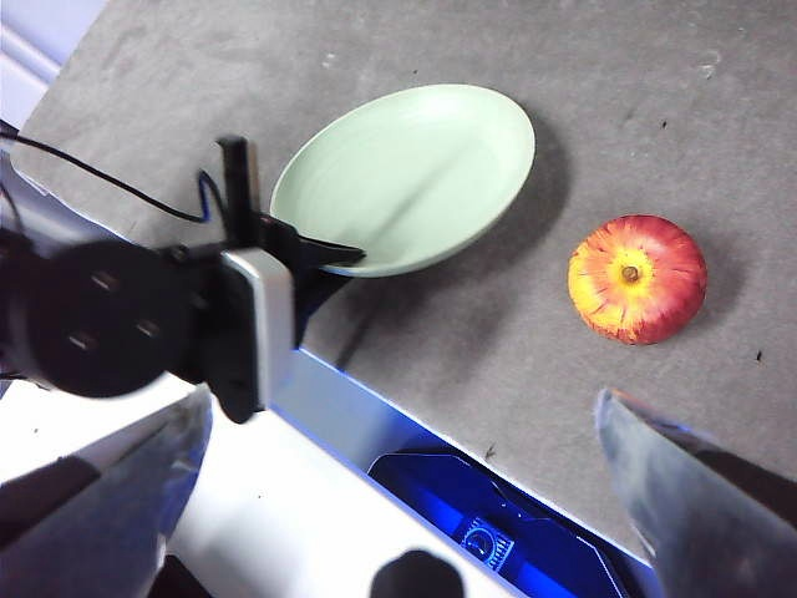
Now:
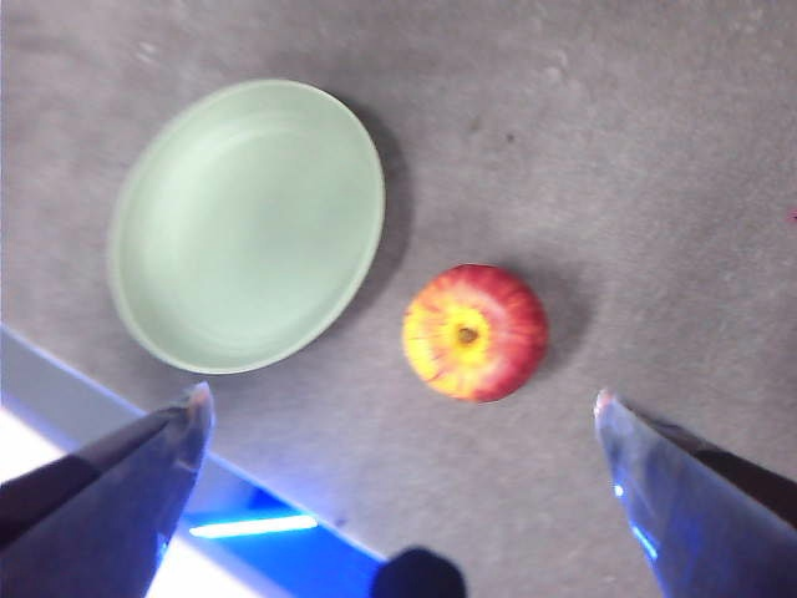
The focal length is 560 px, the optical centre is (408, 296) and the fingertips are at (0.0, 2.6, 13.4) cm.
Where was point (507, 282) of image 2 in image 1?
[671, 227]
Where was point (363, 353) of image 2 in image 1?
[513, 309]
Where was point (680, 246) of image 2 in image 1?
out of view
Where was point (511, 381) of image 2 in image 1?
[674, 315]
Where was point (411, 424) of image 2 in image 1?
[559, 371]
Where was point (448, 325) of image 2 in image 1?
[614, 264]
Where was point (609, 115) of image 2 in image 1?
[763, 104]
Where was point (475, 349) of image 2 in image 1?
[638, 285]
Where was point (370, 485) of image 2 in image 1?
[519, 423]
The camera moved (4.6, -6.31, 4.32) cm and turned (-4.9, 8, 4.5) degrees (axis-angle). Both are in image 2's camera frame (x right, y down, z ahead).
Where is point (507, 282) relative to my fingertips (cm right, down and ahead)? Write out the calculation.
Same point in image 1: (671, 227)
Lens distortion: small
Corrected for the turn = (671, 227) rotated by (4.9, -8, -4.5) degrees = (576, 166)
Disparity in y = 166 - 282 = -116 px
Pixels from centre = 166 - 296 = -130 px
Depth = (focal length * move down - pixels from centre * move ahead) / disparity = (560 * (-6.31) - (-130) * 4.32) / (-116) = (-3533.6 - (-561.6)) / (-116) = -2972 / (-116) = 25.6 cm
Right of the camera = (x - centre x) * depth / focal length = (507 - 408) * 25.6 / 560 = 4.5 cm
Down from the camera = (y - centre y) * depth / focal length = (282 - 296) * 25.6 / 560 = -0.6 cm
Offset = (right, down, depth) - fingertips = (4.5, -0.6, 25.6) - (0.0, 2.6, 13.4) = (4.5, -3.2, 12.2) cm
Would the fingertips close on that exact spot? no
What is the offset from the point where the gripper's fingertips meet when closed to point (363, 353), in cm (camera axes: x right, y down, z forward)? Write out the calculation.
Same point in image 1: (513, 309)
Lens distortion: small
Corrected for the turn = (513, 309) rotated by (4.9, -8, -4.5) degrees = (433, 256)
Disparity in y = 256 - 353 = -97 px
Pixels from centre = 256 - 296 = -40 px
Depth = (focal length * move down - pixels from centre * move ahead) / disparity = (560 * (-6.31) - (-40) * 4.32) / (-97) = (-3533.6 - (-172.8)) / (-97) = -3360.8 / (-97) = 34.6 cm
Right of the camera = (x - centre x) * depth / focal length = (363 - 408) * 34.6 / 560 = -2.8 cm
Down from the camera = (y - centre y) * depth / focal length = (353 - 296) * 34.6 / 560 = 3.5 cm
Offset = (right, down, depth) - fingertips = (-2.8, 3.5, 34.6) - (0.0, 2.6, 13.4) = (-2.8, 0.9, 21.2) cm
Would the fingertips close on that exact spot? no
